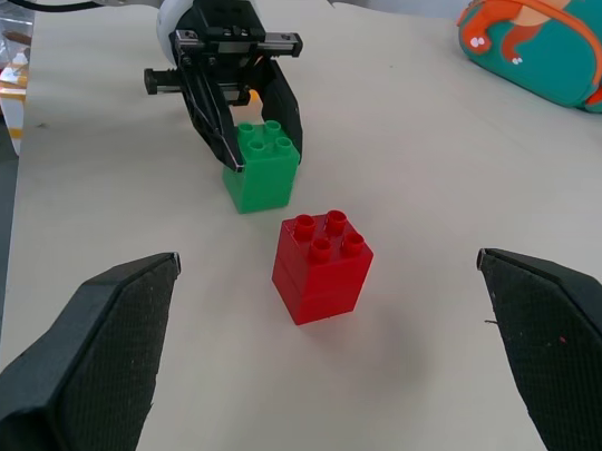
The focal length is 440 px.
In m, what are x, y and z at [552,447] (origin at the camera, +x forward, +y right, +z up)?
(0.074, 0.043, -0.038)

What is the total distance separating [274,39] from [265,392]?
0.679 ft

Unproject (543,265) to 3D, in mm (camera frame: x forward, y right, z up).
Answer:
(82, 46, -8)

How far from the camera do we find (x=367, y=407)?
0.171 m

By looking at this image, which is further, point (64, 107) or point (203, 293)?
point (64, 107)

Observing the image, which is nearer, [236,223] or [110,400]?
[110,400]

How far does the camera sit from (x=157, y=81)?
0.873 ft

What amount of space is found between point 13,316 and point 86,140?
0.452 ft

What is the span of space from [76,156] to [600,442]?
0.282m

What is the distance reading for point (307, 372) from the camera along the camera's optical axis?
0.590 ft

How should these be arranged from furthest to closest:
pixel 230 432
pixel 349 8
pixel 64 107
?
1. pixel 349 8
2. pixel 64 107
3. pixel 230 432

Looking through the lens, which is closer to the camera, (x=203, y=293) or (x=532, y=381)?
(x=532, y=381)

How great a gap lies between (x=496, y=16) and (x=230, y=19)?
41.8 centimetres

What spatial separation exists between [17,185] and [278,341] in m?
0.168

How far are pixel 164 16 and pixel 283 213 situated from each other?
0.466 feet

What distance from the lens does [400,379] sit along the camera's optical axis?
184 mm

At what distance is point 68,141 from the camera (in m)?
0.277

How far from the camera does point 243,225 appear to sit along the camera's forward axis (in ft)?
0.802

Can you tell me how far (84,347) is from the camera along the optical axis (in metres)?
0.063

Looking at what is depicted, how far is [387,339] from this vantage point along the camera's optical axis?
0.656 feet

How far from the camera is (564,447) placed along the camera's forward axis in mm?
70

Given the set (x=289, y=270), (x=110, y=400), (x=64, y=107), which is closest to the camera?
(x=110, y=400)

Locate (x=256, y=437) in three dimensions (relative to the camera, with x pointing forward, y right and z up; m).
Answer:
(0.155, -0.016, -0.075)
